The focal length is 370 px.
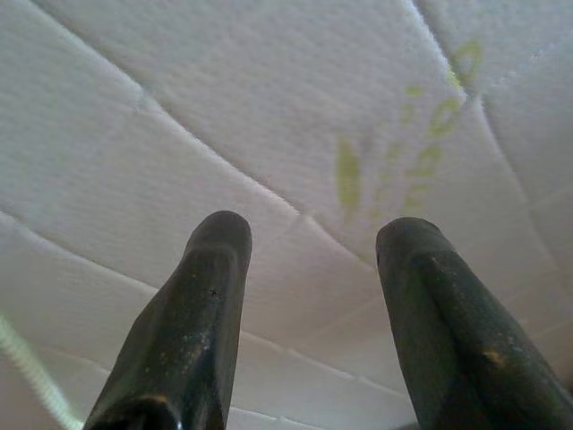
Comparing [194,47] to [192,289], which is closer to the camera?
[192,289]

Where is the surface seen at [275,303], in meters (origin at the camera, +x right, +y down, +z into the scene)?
(-0.008, 0.057, 0.238)

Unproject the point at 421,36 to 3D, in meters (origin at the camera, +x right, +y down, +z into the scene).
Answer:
(0.053, -0.072, 0.143)

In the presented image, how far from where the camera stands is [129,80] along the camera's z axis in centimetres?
13.6

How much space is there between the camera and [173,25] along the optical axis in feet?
0.417

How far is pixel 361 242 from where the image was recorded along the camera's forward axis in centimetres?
21.4

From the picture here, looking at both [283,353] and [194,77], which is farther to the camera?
[283,353]

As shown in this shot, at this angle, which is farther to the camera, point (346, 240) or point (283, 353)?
point (283, 353)

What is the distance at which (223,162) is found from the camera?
0.542 ft

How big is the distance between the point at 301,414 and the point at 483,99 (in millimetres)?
343

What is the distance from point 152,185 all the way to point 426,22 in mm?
135

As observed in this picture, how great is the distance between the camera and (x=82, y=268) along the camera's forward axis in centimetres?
19.3

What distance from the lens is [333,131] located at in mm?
163

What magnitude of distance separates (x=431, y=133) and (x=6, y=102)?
179 mm

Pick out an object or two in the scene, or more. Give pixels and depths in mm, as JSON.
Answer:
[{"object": "quilted mattress", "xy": [268, 116], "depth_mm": 154}]

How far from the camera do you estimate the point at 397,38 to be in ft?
0.465

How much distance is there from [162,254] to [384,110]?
0.134 m

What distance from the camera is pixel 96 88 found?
0.448 feet
